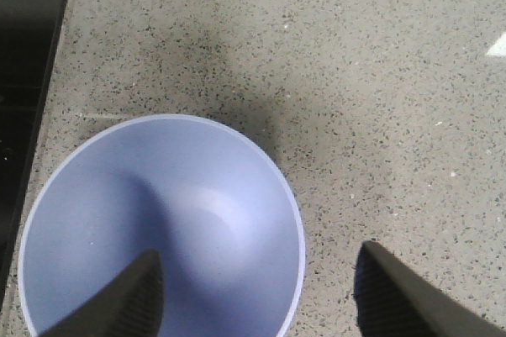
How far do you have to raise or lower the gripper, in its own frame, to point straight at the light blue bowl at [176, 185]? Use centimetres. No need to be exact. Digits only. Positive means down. 4
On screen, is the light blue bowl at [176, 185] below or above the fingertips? above
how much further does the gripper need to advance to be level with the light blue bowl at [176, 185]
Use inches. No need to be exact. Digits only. 6
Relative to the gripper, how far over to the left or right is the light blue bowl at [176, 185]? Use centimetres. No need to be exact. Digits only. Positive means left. 6
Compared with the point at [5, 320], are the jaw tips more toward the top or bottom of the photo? top
